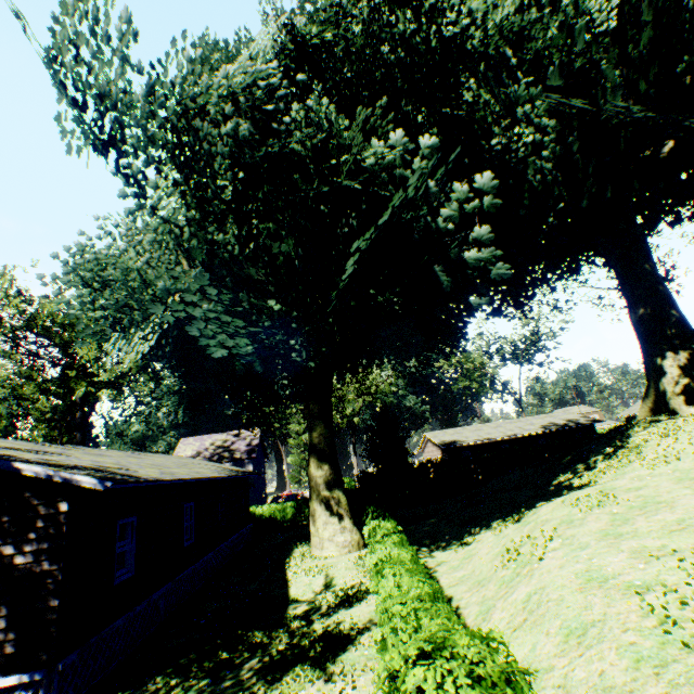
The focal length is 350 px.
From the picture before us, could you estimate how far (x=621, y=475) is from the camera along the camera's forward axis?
39.9ft

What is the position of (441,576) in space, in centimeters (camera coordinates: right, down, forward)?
(309, 747, 1130)

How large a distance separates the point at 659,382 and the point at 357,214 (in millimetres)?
16162

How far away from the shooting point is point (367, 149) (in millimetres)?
9977

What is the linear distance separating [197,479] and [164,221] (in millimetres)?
9344

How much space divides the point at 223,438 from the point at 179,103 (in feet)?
155

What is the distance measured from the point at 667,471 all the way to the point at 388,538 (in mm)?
9199

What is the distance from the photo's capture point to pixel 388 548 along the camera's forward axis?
903 centimetres

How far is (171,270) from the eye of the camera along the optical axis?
15312mm

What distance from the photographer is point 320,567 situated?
1333cm

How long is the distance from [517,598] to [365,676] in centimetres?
352

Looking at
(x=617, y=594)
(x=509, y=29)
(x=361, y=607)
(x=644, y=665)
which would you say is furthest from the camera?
(x=509, y=29)

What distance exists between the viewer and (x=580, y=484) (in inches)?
531

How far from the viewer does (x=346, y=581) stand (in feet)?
41.3

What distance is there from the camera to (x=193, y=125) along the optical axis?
10.7 meters

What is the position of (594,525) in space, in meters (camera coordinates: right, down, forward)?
(6.27, 4.51, 8.78)

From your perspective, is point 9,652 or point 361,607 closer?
point 9,652

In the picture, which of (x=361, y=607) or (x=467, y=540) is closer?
(x=361, y=607)

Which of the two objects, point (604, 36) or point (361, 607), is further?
point (604, 36)

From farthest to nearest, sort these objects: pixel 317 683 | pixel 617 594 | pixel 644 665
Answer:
pixel 317 683 → pixel 617 594 → pixel 644 665

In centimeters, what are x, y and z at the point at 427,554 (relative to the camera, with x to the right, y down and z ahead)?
(332, 855, 1428)

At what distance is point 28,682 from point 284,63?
1605 cm

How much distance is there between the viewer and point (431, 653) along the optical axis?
12.9 ft
